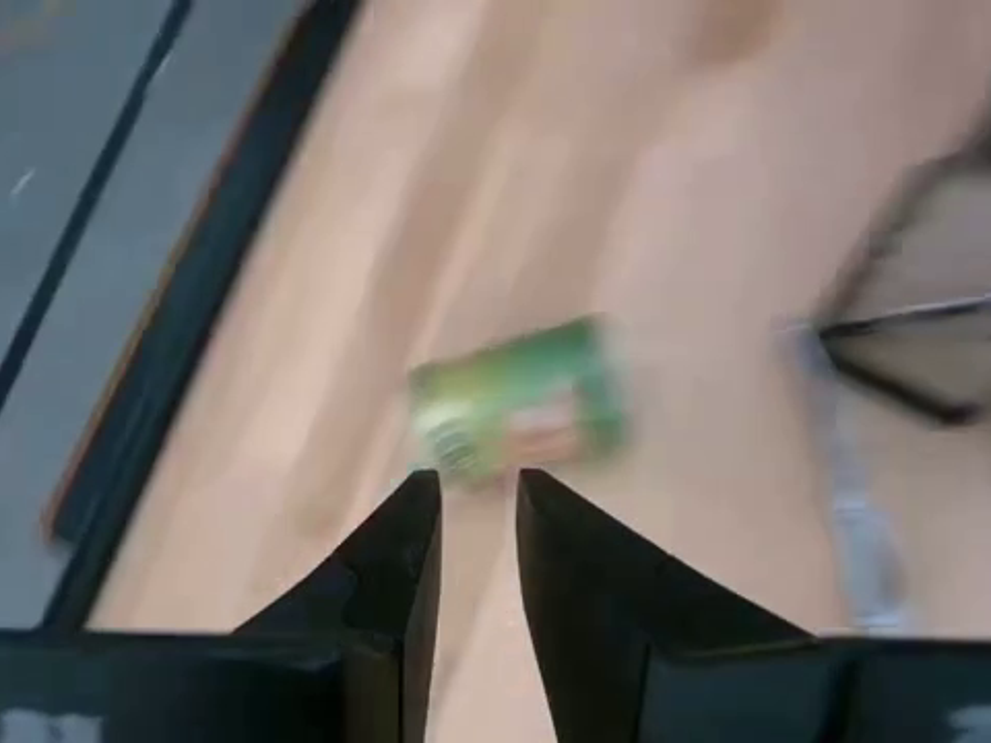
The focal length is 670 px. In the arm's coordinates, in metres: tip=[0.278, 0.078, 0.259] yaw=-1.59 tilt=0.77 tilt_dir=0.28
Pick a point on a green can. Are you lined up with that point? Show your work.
Green can: pixel (521, 403)
Spot straight below the gripper: (577, 599)
Gap right in the image ≈ -0.015 m
Gap up in the image ≈ 0.085 m
Image right, in the arm's axes = (cos(yaw), sin(yaw)) = (cos(-1.59), sin(-1.59)) = (-0.019, -1.000)
Image up, in the arm's axes = (-sin(yaw), cos(yaw)) = (1.000, -0.019)
Move = gap right × image right + gap up × image up = -0.015 × (-0.019, -1.000) + 0.085 × (1.000, -0.019) = (0.085, 0.013) m
Goal = tip + move = (0.278, 0.078) + (0.085, 0.013) = (0.363, 0.091) m
Distance to move = √(0.085² + 0.013²) = 0.086 m
Lined up (within 0.02 m)? 0.086 ≥ 0.02, so no
